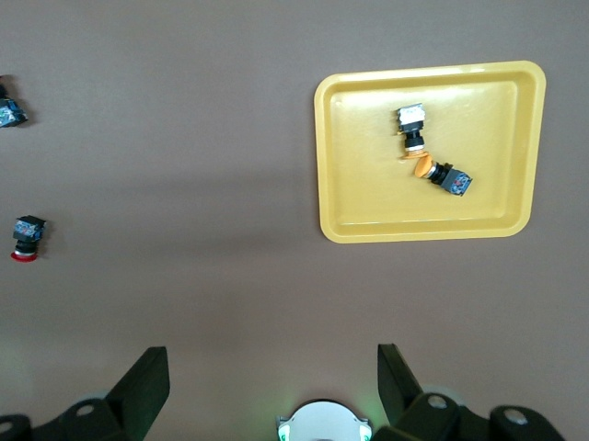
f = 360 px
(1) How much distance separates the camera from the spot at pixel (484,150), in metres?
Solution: 0.561 m
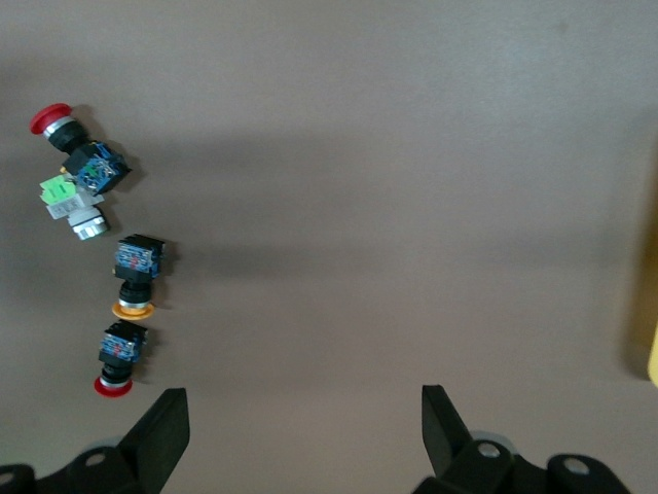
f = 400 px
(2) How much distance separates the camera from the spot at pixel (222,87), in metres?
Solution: 0.343 m
